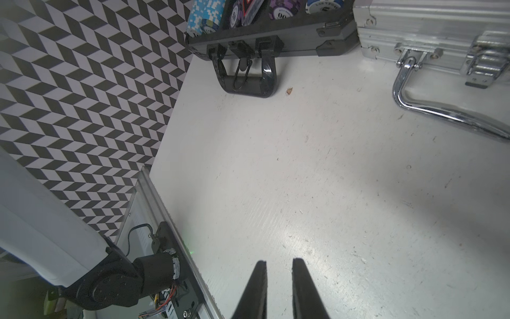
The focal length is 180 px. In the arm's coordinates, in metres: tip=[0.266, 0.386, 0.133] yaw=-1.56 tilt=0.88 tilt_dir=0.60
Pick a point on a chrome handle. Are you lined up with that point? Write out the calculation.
Chrome handle: pixel (471, 120)
Where the gripper would land if lowered vertically: (328, 236)
Offset right in the image ≈ 0.118 m
Offset up in the image ≈ 0.092 m
Image right, in the arm's axes = (cos(yaw), sin(yaw)) = (cos(-1.56), sin(-1.56)) = (0.011, -1.000)
Image up, in the arm's axes = (-sin(yaw), cos(yaw)) = (1.000, 0.011)
Move = offset right × image right + offset up × image up = 0.118 × (0.011, -1.000) + 0.092 × (1.000, 0.011) = (0.093, -0.117) m
Target = tip + move = (0.266, 0.386) + (0.093, -0.117) = (0.359, 0.269) m
Distance to move = √(0.093² + (-0.117)²) = 0.149 m
Lined up (within 0.02 m)? 0.149 ≥ 0.02, so no
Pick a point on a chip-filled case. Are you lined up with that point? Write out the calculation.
Chip-filled case: pixel (452, 36)
Where the gripper would land if lowered vertically: (328, 236)
Offset right in the image ≈ 0.108 m
Offset up in the image ≈ 0.140 m
Image right, in the arm's axes = (cos(yaw), sin(yaw)) = (cos(-1.56), sin(-1.56)) = (0.011, -1.000)
Image up, in the arm's axes = (-sin(yaw), cos(yaw)) = (1.000, 0.011)
Move = offset right × image right + offset up × image up = 0.108 × (0.011, -1.000) + 0.140 × (1.000, 0.011) = (0.141, -0.106) m
Target = tip + move = (0.266, 0.386) + (0.141, -0.106) = (0.407, 0.280) m
Distance to move = √(0.141² + (-0.106)²) = 0.176 m
Lined up (within 0.02 m)? 0.176 ≥ 0.02, so no
